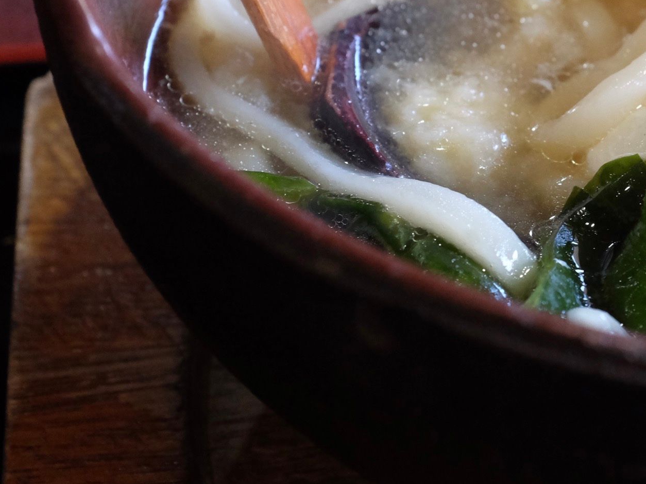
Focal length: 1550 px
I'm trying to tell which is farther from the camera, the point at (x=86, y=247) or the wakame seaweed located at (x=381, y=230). the point at (x=86, y=247)
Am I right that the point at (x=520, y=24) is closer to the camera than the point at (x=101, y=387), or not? nope
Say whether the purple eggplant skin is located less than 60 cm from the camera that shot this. yep
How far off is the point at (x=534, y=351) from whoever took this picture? approximately 16.0 cm
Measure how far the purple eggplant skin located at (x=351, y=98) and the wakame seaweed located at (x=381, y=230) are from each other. approximately 3.9 cm
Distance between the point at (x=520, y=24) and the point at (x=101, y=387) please approximately 9.2 cm
